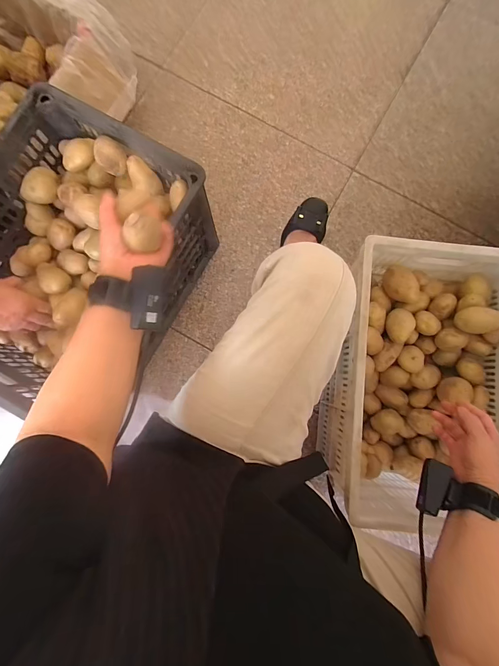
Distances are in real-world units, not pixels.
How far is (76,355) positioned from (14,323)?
368mm

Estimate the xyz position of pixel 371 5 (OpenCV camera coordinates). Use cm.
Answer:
(35.5, -95.1, 92.0)

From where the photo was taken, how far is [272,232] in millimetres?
829

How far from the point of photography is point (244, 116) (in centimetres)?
86.4

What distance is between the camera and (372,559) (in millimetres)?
408

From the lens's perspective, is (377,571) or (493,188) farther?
(493,188)

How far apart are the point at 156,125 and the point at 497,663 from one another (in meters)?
1.140

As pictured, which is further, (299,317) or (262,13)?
(262,13)

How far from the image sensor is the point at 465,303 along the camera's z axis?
1.945 ft

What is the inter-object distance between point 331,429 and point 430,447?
232mm

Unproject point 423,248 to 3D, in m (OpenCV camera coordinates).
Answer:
(0.296, -0.144, 0.539)

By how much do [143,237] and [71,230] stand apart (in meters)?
0.346

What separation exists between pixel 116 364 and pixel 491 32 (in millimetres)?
1368

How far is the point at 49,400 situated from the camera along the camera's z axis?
31.0cm

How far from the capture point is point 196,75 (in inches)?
34.60

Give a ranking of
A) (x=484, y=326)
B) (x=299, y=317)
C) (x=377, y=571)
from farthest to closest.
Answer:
(x=484, y=326)
(x=377, y=571)
(x=299, y=317)

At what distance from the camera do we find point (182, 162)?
54.2cm

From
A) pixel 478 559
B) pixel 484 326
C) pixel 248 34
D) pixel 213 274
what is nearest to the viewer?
pixel 478 559

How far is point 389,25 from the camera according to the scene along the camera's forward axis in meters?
0.916

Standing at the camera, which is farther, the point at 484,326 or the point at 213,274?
the point at 213,274

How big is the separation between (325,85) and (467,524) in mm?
1042

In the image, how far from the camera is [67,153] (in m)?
0.585

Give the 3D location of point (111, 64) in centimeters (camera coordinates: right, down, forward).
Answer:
(-30.9, -60.2, 71.0)
